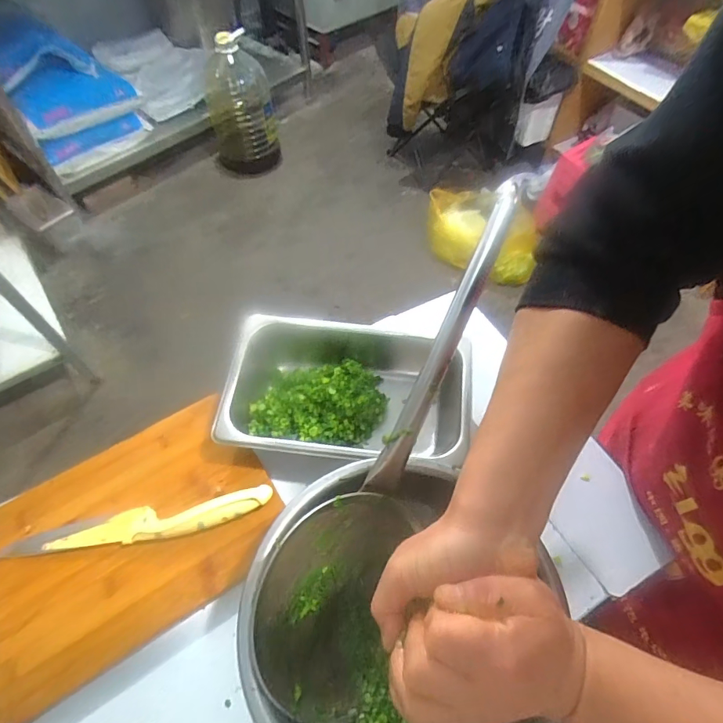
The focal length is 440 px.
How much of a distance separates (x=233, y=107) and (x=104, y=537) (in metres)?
2.229

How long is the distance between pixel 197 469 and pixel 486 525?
32.2 centimetres

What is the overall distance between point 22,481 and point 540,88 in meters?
2.350

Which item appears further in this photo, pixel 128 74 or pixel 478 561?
pixel 128 74

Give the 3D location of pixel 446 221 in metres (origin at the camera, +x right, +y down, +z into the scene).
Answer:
(0.334, -0.533, 1.735)

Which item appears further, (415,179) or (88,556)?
(415,179)

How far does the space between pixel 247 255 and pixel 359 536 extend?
63.05 inches

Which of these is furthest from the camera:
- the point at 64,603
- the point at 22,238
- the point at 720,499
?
the point at 22,238

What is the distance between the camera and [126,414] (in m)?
1.529

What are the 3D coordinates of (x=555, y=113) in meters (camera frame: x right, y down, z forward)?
(0.815, -1.022, 1.897)

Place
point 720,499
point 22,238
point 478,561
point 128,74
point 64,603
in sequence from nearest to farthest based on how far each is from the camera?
1. point 478,561
2. point 720,499
3. point 64,603
4. point 22,238
5. point 128,74

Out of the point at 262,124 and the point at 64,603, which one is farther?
the point at 262,124

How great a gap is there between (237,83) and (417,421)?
2182mm

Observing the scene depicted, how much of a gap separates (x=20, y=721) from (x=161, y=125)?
231.0 centimetres

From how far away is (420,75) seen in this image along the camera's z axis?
1848 millimetres

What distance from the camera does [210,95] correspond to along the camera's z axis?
208.4 centimetres

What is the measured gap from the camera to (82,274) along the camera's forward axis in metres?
1.844

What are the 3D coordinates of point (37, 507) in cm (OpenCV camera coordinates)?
(-32.7, 15.0, 44.2)

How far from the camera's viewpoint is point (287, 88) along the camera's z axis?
8.263 ft

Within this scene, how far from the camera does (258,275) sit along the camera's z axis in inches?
71.14

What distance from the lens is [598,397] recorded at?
289 millimetres

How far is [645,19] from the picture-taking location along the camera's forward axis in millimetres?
1672

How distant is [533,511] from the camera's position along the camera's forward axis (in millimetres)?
282
